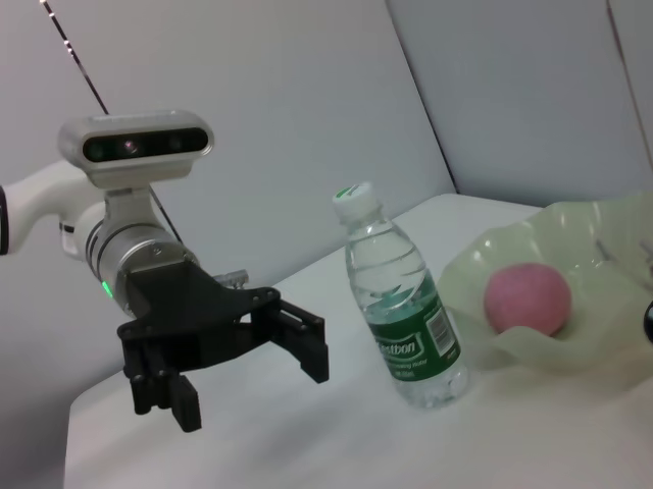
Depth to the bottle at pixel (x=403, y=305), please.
44.5 centimetres

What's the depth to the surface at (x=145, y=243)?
40.2 centimetres

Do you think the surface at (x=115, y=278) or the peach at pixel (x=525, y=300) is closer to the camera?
the surface at (x=115, y=278)

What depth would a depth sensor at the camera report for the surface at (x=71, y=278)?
78.2 centimetres

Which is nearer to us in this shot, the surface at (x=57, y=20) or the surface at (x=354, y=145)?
the surface at (x=57, y=20)

